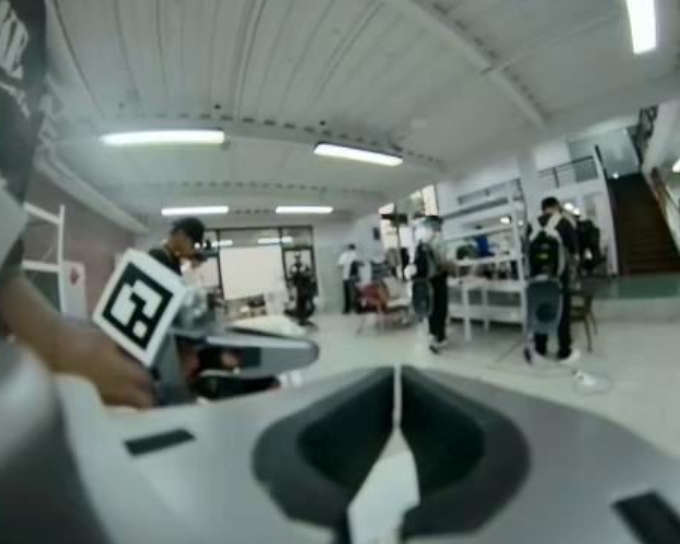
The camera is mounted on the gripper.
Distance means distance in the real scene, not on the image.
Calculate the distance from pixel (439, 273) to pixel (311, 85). Around 242 centimeters
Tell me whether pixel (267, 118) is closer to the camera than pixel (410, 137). Yes
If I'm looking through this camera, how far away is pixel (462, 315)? Around 319 centimeters
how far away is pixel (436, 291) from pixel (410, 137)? Around 222 centimeters
